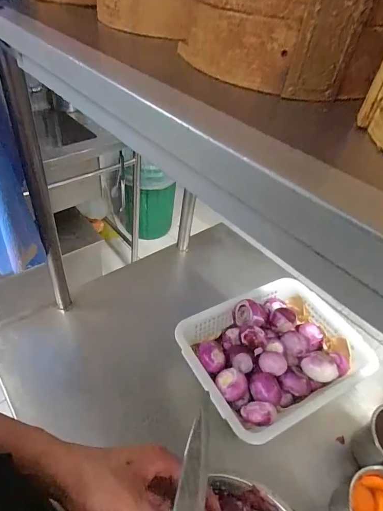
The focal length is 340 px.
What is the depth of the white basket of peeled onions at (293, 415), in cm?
62.6
